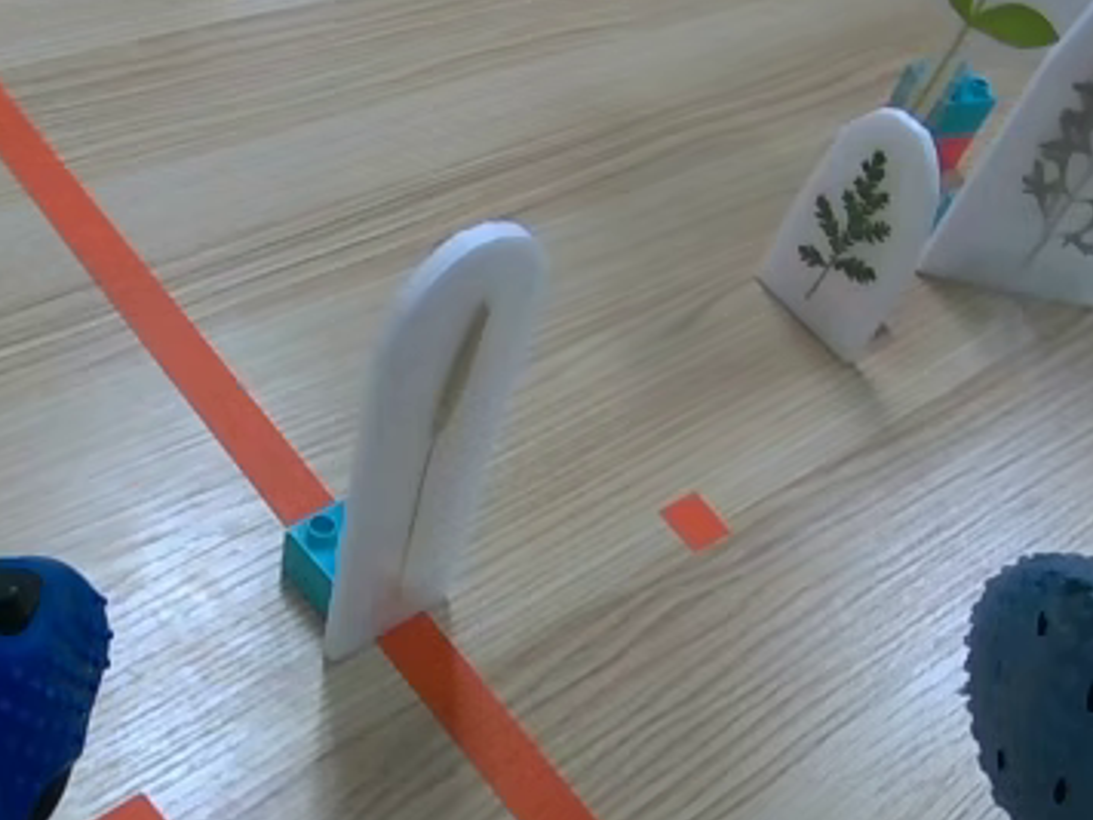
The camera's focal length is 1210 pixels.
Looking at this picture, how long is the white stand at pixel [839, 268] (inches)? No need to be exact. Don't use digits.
Four inches.
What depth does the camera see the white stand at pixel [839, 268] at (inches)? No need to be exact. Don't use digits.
Nineteen inches.
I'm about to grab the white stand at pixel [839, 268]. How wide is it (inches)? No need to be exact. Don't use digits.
Two inches.
